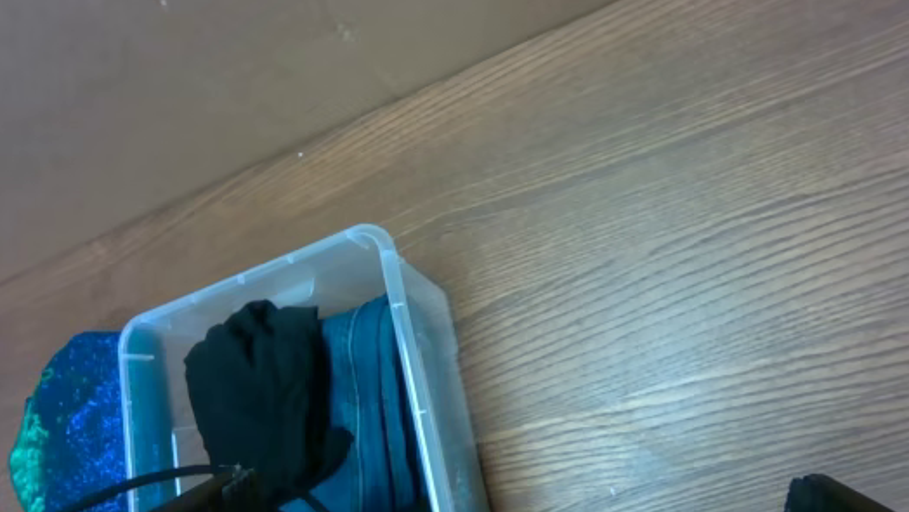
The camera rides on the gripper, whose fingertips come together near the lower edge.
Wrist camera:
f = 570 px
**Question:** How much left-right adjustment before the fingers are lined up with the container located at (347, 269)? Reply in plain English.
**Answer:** For the container: 14.9 cm to the left.

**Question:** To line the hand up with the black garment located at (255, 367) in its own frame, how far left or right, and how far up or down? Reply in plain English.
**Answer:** Aligning the claw with the black garment located at (255, 367) in the gripper frame takes 22.2 cm to the left and 17.3 cm down.

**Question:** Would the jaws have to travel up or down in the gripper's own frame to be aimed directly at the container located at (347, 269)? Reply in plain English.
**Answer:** For pointing at the container located at (347, 269), the required vertical shift in gripper coordinates is down.

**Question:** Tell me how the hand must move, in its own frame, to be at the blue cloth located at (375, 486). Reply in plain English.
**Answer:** The fingertips will meet the blue cloth located at (375, 486) after a gripper-frame move of 12.1 cm to the left, 25.9 cm down and 27.8 cm forward.

